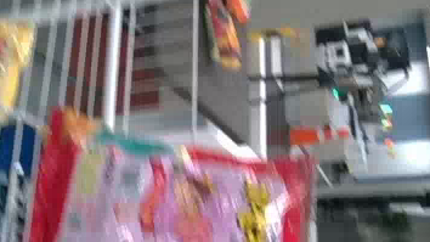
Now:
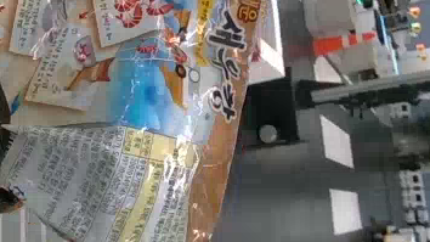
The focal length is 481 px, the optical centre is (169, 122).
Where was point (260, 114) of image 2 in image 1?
hidden
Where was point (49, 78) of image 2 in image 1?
out of view
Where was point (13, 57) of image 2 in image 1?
out of view
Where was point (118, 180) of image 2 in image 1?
out of view
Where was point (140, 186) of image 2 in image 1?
out of view
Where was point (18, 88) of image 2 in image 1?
out of view
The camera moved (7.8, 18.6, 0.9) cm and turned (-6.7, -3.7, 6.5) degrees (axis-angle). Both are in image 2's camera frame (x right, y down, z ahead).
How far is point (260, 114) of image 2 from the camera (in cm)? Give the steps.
In image 1: hidden, so can't triangulate
Estimated depth ≈ 376.7 cm
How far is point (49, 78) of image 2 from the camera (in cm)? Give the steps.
In image 1: out of view, so can't triangulate
Estimated depth ≈ 19.9 cm
